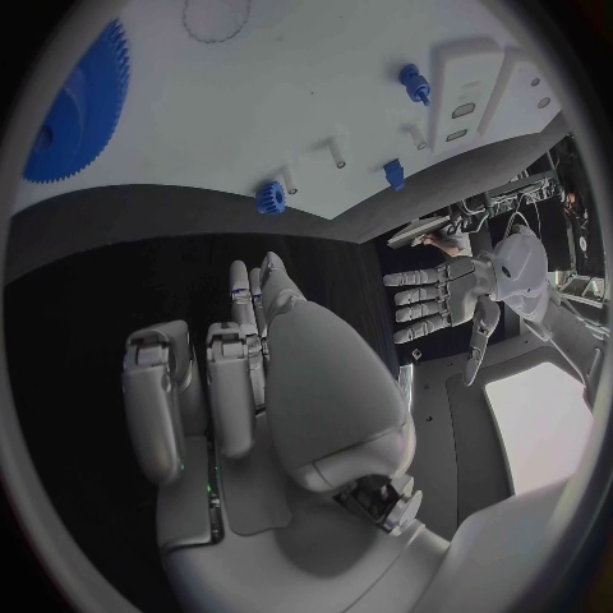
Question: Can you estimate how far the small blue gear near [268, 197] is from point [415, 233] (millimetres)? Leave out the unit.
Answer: 2071

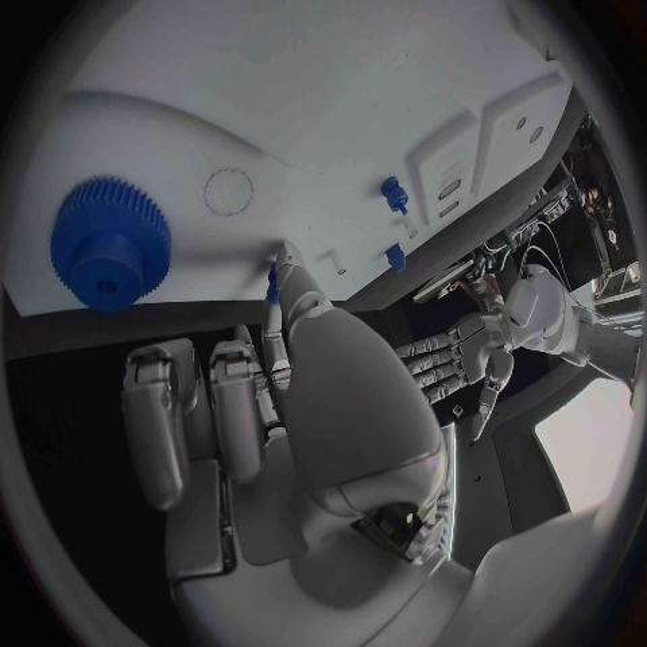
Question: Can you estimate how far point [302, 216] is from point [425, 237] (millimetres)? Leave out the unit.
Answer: 194

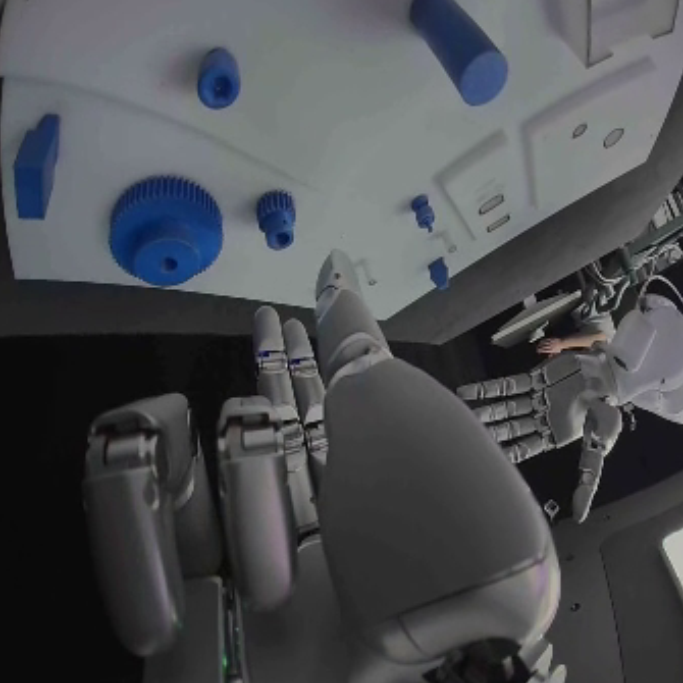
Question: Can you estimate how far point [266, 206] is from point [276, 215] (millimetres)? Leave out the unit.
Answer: 6

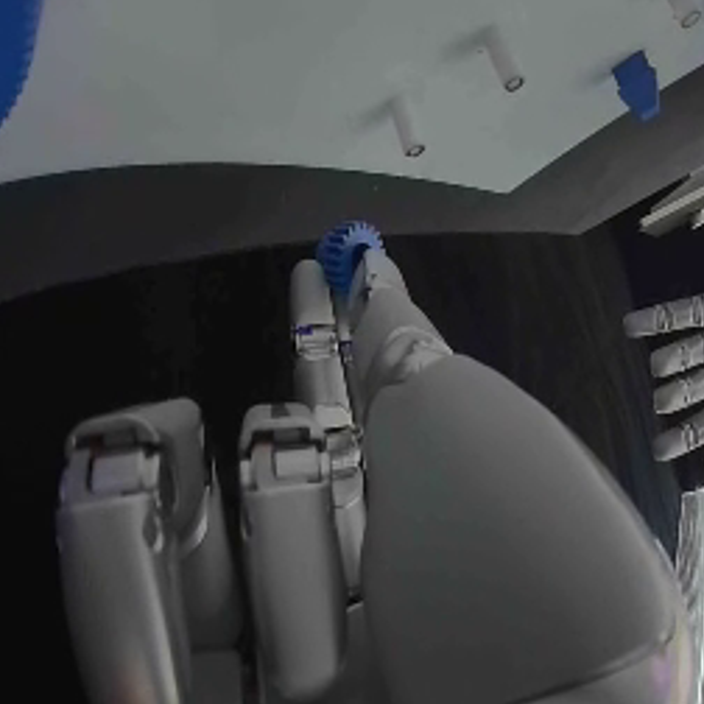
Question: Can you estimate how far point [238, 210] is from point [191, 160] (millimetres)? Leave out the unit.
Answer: 41

